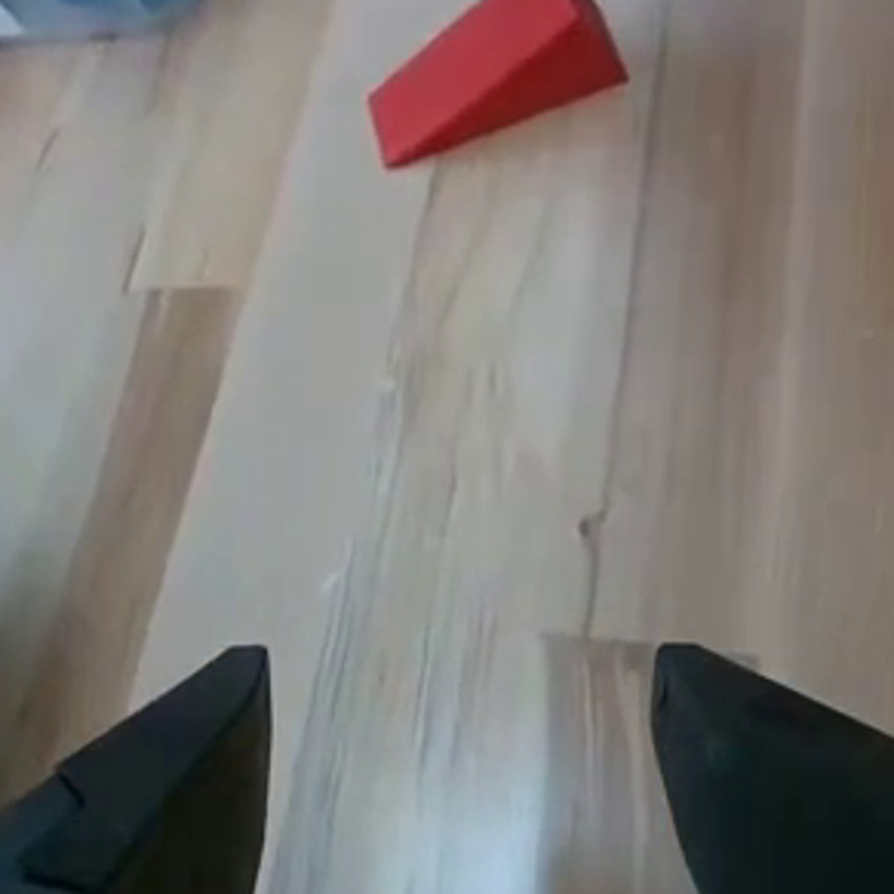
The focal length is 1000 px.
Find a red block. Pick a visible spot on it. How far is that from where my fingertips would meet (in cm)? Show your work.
Where the fingertips would meet: pixel (460, 698), depth ≈ 11.0 cm
Red block: pixel (526, 53), depth ≈ 24.2 cm
Forward = object depth - fingertip depth = 24.2 - 11.0 = 13.2 cm
Right of the fingertips ≈ 2.9 cm
Down from the fingertips ≈ -13.4 cm
Distance = √(forward² + right² + down²) = √(13.2² + 2.9² + (-13.4)²) = 19.0 cm
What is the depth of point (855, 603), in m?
0.183
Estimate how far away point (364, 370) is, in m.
0.239
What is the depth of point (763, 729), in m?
0.083
